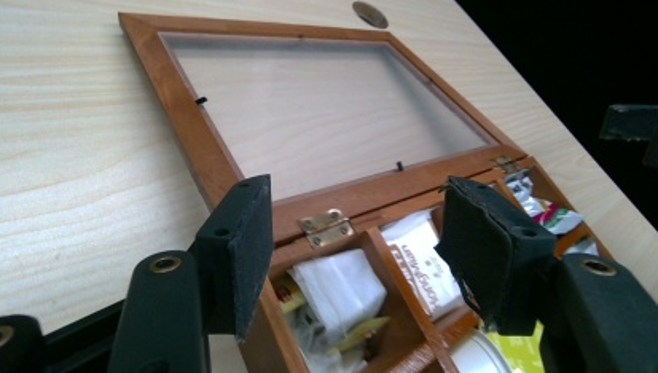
quick check: the surface at (209, 233) or the brass hinge at pixel (325, 227) closer to cam? Tell me briefly.
The surface at (209, 233) is in front.
quick check: the white tea bag at pixel (338, 284) or the surface at (496, 106) closer to cam? Tell me briefly.
The white tea bag at pixel (338, 284) is in front.
quick check: the surface at (11, 61) or the surface at (321, 110) closer to cam? Tell me briefly.
The surface at (11, 61) is in front.
quick check: the surface at (160, 8) or the surface at (32, 16) closer to cam? Tell me briefly.
The surface at (32, 16) is in front.
Give the depth of the surface at (464, 164) relative to the camera. Tell me briefly.
It's about 0.241 metres away.
In three-dimensional space, how far apart are the surface at (496, 106) and the white tea bag at pixel (338, 284)? Tell me briefly.
Around 0.374 metres, point to point.
Measure the straight-line distance from the brass hinge at pixel (325, 227) to the surface at (11, 61). Tell me briefly.
Straight line: 0.197 metres.
